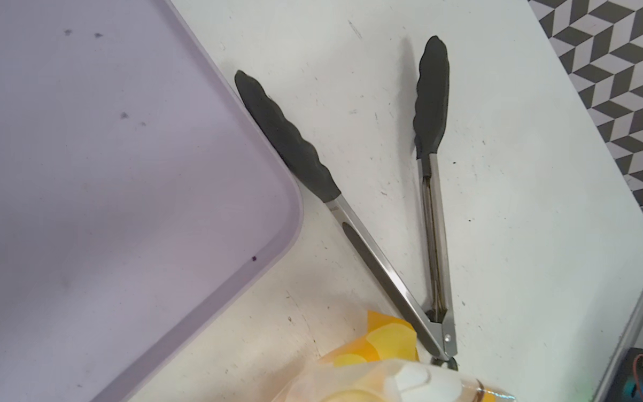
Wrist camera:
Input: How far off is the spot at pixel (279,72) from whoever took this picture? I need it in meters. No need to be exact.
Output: Around 0.27 meters.
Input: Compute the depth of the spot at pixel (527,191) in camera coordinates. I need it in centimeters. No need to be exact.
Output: 38 centimeters from the camera.
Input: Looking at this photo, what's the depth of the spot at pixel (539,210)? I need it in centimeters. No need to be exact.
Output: The camera is 38 centimeters from the spot at pixel (539,210).
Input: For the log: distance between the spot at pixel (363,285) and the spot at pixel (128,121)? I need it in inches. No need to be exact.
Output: They're about 7 inches apart.
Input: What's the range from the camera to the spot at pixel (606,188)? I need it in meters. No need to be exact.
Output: 0.45 meters from the camera.
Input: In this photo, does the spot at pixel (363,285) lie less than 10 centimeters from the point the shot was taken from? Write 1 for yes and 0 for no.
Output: 0
